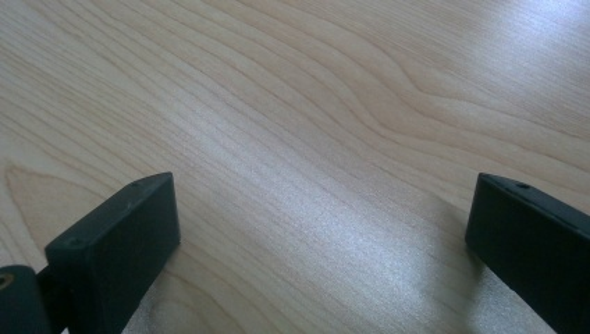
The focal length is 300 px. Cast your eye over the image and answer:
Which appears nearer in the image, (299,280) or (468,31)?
(299,280)

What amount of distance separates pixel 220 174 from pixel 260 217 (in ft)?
0.072

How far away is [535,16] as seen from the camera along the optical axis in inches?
5.73

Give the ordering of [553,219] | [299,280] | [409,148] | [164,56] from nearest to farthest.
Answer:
[553,219], [299,280], [409,148], [164,56]

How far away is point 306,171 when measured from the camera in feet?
0.357

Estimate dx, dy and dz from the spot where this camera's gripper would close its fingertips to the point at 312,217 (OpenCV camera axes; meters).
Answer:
(-0.003, 0.010, -0.011)

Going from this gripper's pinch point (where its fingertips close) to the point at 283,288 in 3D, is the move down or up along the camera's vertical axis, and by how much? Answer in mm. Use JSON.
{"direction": "down", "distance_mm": 30}

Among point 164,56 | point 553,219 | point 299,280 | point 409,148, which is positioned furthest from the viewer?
point 164,56

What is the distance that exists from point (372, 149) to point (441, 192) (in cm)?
2.8

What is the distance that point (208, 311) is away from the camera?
3.49 inches

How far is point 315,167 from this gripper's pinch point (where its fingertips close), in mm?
7

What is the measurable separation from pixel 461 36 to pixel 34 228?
0.187 meters

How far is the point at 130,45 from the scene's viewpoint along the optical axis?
0.452 feet

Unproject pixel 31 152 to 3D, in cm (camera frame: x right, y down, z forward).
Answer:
(-9.9, -0.5, 11.3)

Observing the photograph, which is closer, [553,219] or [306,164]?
[553,219]

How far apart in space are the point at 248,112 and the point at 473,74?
97 mm

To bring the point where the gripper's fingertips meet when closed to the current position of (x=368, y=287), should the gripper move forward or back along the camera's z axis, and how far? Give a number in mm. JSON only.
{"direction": "back", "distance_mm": 21}

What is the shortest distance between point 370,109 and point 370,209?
0.042m

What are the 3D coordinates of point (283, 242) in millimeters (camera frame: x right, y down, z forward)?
(-4, 25, 97)

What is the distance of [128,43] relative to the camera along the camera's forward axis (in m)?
0.138

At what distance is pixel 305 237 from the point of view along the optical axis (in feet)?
0.322

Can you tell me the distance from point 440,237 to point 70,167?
13.2 centimetres

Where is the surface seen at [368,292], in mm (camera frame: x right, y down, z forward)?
(22, 38, 91)

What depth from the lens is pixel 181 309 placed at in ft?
0.291

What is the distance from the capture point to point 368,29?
0.464 ft

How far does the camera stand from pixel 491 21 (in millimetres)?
144

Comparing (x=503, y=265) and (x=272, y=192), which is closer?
(x=503, y=265)
